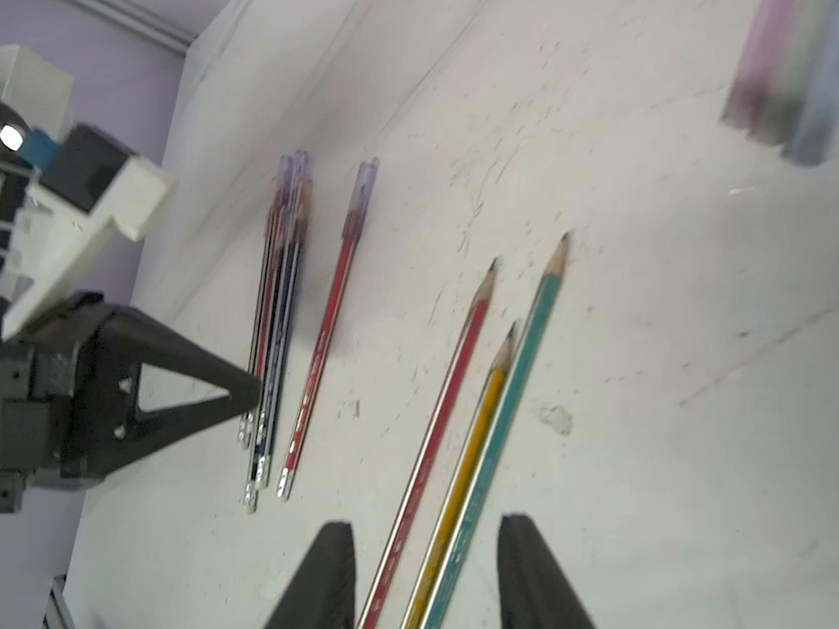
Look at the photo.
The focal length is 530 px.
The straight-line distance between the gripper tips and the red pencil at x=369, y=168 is 10.2 inches.
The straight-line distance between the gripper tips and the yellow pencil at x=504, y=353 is 5.0 inches.
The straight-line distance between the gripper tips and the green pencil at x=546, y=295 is 5.0 inches.
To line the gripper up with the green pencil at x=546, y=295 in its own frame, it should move 1.9 inches right and 0.8 inches down.
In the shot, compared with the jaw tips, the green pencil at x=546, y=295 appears higher.
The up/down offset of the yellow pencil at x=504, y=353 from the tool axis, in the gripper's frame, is 1.8 inches down.
